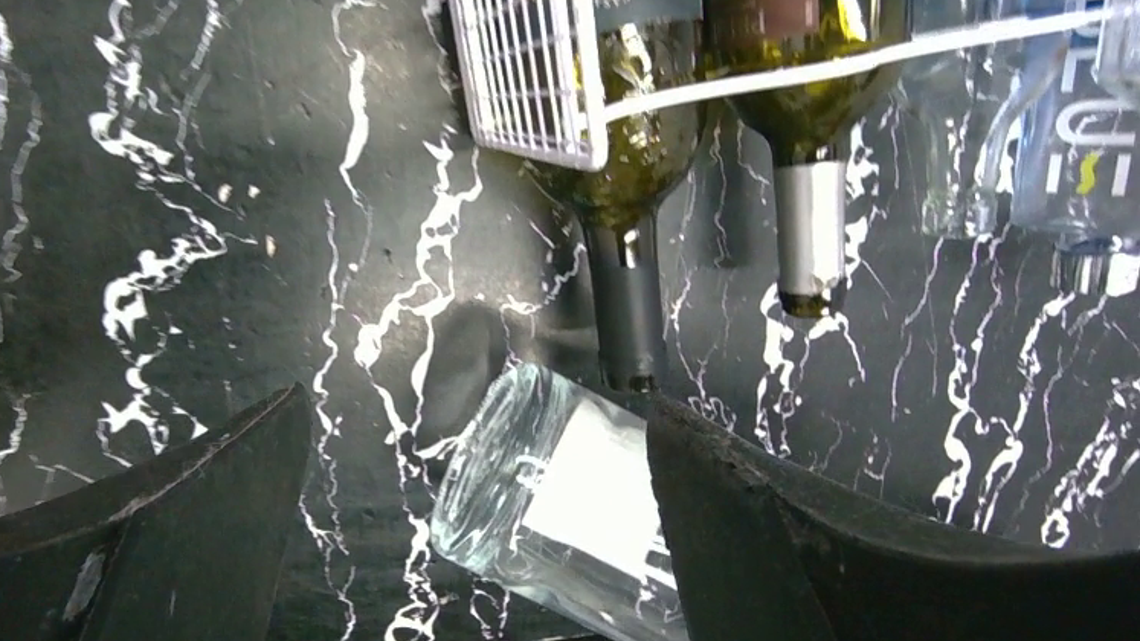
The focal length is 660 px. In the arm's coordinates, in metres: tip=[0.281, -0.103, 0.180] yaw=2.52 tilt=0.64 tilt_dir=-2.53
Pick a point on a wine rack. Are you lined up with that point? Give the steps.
Wine rack: pixel (542, 115)
Spot straight below the gripper: (393, 258)
Error right in the image ~ 0.032 m
Error up in the image ~ 0.062 m
Image right, in the arm's axes = (cos(yaw), sin(yaw)) = (cos(2.52), sin(2.52)) = (-0.813, 0.582)
Image up, in the arm's axes = (-sin(yaw), cos(yaw)) = (-0.582, -0.813)
Move = error right * image right + error up * image up = 0.032 * (-0.813, 0.582) + 0.062 * (-0.582, -0.813) = (-0.062, -0.032) m
New position = tip + move = (0.281, -0.103) + (-0.062, -0.032) = (0.219, -0.135) m
Distance to move = sqrt((-0.062)**2 + (-0.032)**2) = 0.070 m
Lined up (within 0.02 m)? 0.070 >= 0.02, so no
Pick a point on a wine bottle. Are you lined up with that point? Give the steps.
Wine bottle: pixel (803, 0)
Spot straight below the gripper: (393, 258)
Error right in the image ~ 0.142 m
Error up in the image ~ 0.102 m
Image right, in the arm's axes = (cos(yaw), sin(yaw)) = (cos(2.52), sin(2.52)) = (-0.813, 0.582)
Image up, in the arm's axes = (-sin(yaw), cos(yaw)) = (-0.582, -0.813)
Move = error right * image right + error up * image up = 0.142 * (-0.813, 0.582) + 0.102 * (-0.582, -0.813) = (-0.175, 0.000) m
New position = tip + move = (0.281, -0.103) + (-0.175, 0.000) = (0.106, -0.103) m
Distance to move = sqrt((-0.175)**2 + 0.000**2) = 0.175 m
Lined up (within 0.02 m)? 0.175 >= 0.02, so no
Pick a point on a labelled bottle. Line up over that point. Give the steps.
Labelled bottle: pixel (1073, 127)
Spot straight below the gripper: (393, 258)
Error right in the image ~ 0.338 m
Error up in the image ~ 0.059 m
Image right, in the arm's axes = (cos(yaw), sin(yaw)) = (cos(2.52), sin(2.52)) = (-0.813, 0.582)
Image up, in the arm's axes = (-sin(yaw), cos(yaw)) = (-0.582, -0.813)
Move = error right * image right + error up * image up = 0.338 * (-0.813, 0.582) + 0.059 * (-0.582, -0.813) = (-0.309, 0.149) m
New position = tip + move = (0.281, -0.103) + (-0.309, 0.149) = (-0.028, 0.046) m
Distance to move = sqrt((-0.309)**2 + 0.149**2) = 0.343 m
Already lined up (within 0.02 m)? 0.343 >= 0.02, so no
